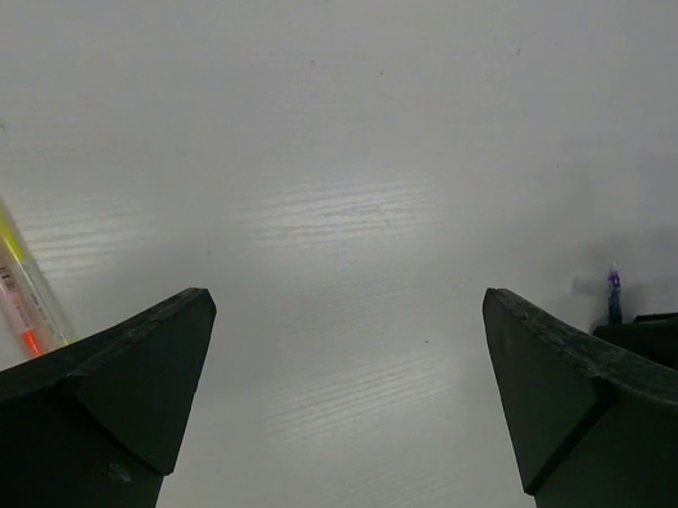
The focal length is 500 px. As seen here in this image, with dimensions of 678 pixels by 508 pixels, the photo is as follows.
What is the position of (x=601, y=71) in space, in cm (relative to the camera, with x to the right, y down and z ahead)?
(23.7, -16.5, 43.4)

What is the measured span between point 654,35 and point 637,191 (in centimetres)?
15.8

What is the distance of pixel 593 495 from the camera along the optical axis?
0.257 ft

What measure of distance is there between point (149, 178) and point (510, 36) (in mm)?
301

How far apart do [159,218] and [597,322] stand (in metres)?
0.364

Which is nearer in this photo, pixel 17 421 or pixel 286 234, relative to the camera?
pixel 17 421

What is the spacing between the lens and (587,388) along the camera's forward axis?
0.079m

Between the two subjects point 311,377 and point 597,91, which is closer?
point 311,377

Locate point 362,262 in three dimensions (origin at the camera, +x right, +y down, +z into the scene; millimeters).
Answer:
(17, 6, 344)

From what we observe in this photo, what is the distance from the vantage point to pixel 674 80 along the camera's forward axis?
18.60 inches

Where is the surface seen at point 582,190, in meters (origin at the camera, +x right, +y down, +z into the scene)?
(0.211, -0.055, 0.423)

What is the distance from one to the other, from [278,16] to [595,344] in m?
0.301

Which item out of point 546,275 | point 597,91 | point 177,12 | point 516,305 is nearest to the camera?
point 516,305

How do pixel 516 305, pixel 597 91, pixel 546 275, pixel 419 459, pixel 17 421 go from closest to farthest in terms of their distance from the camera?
pixel 17 421, pixel 516 305, pixel 419 459, pixel 546 275, pixel 597 91

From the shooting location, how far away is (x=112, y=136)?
0.287 m

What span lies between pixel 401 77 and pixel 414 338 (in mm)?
188

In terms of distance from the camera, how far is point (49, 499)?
0.078 meters

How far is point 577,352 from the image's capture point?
90mm

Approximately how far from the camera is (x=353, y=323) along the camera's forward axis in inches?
13.41

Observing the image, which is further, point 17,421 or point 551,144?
point 551,144

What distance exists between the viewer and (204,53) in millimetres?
307

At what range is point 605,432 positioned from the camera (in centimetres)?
7.4

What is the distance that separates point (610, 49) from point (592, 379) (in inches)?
18.35
